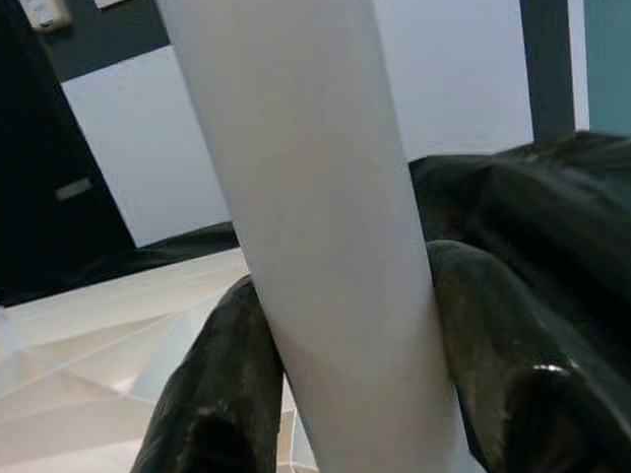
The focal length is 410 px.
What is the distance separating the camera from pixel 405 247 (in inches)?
2.79

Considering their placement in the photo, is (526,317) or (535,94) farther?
(535,94)

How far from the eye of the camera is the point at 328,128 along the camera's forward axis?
63 millimetres

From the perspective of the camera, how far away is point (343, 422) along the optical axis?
76 mm

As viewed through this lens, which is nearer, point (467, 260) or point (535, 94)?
point (467, 260)

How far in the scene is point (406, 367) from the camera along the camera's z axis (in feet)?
0.238

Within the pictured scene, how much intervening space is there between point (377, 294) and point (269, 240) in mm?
20

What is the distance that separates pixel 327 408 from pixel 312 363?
0.40 inches

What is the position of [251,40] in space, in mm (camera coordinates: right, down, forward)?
(-9, -29, 60)

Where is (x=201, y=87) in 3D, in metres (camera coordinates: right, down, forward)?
(-0.018, -0.024, 0.066)

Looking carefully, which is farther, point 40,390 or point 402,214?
point 40,390

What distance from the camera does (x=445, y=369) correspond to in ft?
0.255

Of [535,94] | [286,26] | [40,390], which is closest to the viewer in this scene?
[286,26]

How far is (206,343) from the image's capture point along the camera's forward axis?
65 millimetres

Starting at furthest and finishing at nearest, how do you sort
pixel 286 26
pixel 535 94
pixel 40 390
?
pixel 535 94 → pixel 40 390 → pixel 286 26

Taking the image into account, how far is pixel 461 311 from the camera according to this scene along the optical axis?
6.8 cm

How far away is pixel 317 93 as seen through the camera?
62 millimetres

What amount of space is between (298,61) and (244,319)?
0.042 m

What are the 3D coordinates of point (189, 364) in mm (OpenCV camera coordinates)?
(-19, 20, 63)

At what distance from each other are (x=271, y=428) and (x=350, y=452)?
19 mm

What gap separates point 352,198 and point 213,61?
0.030 meters

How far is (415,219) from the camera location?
0.246 feet
